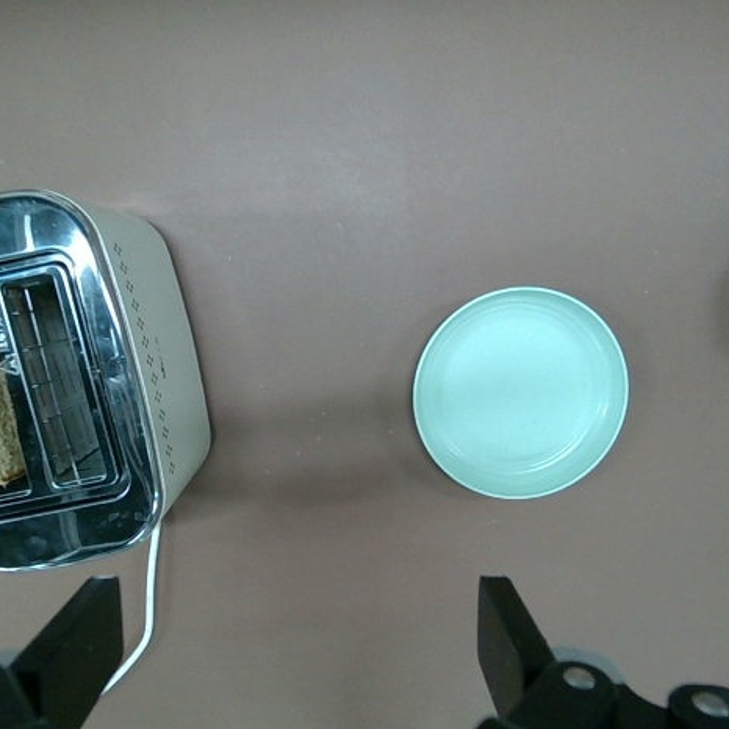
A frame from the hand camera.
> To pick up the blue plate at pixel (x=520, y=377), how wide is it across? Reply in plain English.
The width across the blue plate at pixel (x=520, y=377) works out to 7.8in.
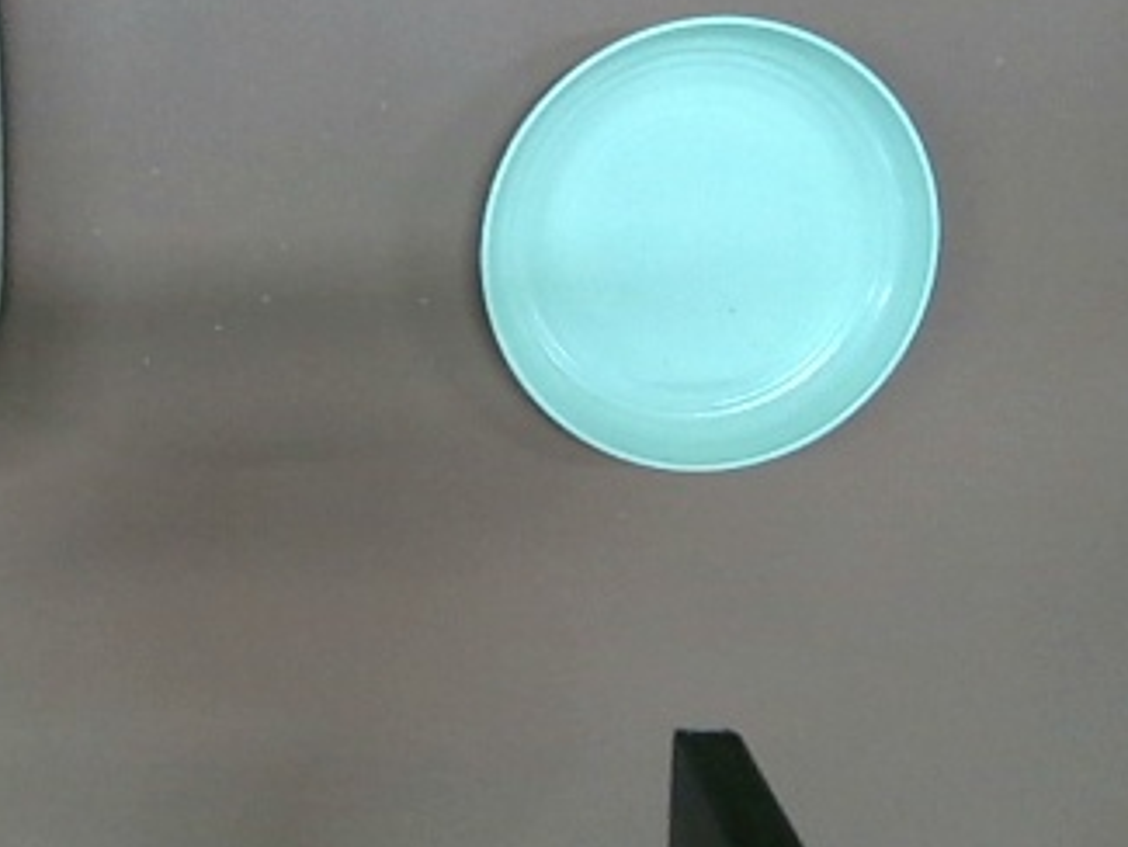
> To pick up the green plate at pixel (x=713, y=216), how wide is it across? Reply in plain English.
The width across the green plate at pixel (x=713, y=216) works out to 7.8in.
